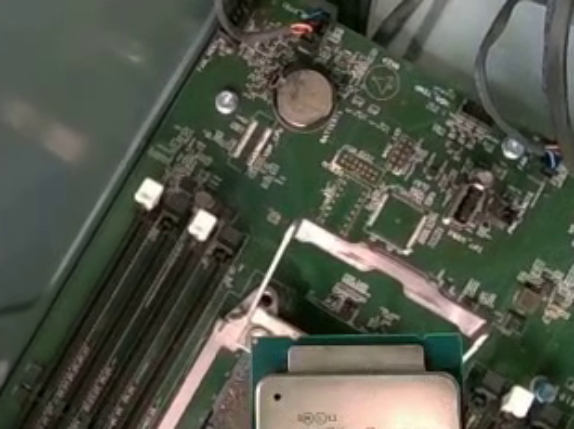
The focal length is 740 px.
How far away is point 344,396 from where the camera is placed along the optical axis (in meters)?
0.152

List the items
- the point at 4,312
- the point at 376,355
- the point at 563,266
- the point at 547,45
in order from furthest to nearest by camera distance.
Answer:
the point at 563,266 → the point at 4,312 → the point at 547,45 → the point at 376,355

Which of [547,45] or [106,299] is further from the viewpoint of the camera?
[106,299]

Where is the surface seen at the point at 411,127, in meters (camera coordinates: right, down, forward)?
(0.043, -0.031, 0.254)

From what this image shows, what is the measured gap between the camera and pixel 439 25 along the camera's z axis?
26.8 cm

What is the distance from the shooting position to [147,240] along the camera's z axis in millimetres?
255

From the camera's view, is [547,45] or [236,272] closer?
[547,45]

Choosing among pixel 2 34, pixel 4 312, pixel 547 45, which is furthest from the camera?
pixel 4 312

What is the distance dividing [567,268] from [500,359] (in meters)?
0.038

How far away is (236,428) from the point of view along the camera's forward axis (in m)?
0.252

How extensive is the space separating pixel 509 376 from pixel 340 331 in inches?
2.31

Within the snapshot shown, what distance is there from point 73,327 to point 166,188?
5.7cm

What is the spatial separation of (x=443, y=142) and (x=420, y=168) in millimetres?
12

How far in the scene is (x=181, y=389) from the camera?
254mm

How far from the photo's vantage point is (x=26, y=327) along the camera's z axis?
25.2cm

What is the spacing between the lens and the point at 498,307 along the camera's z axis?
250 millimetres

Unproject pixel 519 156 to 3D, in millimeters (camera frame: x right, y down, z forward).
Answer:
(80, -20, 250)

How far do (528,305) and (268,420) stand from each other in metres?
0.129

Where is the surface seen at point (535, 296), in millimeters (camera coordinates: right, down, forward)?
(84, 27, 247)

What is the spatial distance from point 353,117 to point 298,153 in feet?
0.076

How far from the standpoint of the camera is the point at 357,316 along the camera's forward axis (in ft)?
0.830

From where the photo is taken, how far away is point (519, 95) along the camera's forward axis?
0.865 ft

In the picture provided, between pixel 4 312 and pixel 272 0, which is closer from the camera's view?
pixel 4 312
